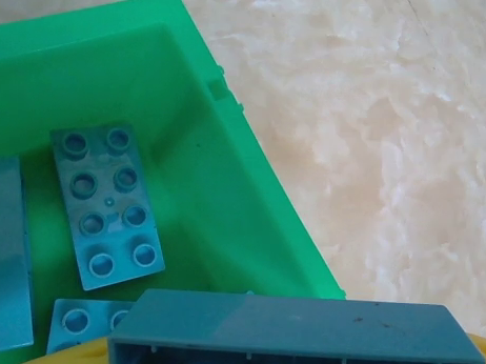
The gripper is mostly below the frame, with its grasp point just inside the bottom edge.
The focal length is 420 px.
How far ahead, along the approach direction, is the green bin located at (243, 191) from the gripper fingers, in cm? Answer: 5.9 cm or so.
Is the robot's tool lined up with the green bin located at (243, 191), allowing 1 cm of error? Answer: Nope
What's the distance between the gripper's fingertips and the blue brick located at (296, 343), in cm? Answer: roughly 2.8 cm
